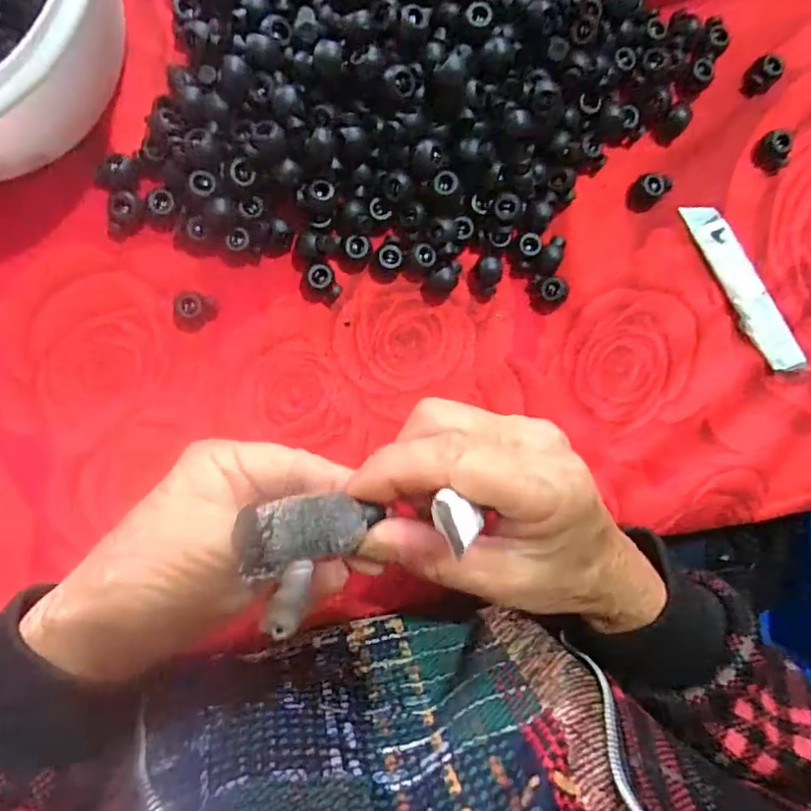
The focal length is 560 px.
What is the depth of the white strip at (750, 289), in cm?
29.9
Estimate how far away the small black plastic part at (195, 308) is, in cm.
27.1
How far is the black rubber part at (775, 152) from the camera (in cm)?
30.0
